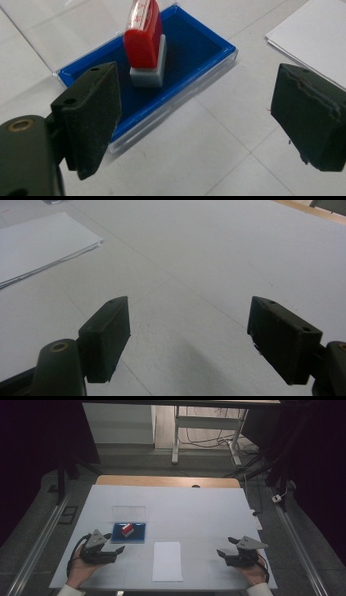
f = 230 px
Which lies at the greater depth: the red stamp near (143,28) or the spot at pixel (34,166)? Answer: The red stamp near (143,28).
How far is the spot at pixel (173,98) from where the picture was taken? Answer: 179 millimeters.
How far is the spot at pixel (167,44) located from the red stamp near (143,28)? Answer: 69 millimeters.
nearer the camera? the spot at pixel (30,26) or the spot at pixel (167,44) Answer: The spot at pixel (167,44).
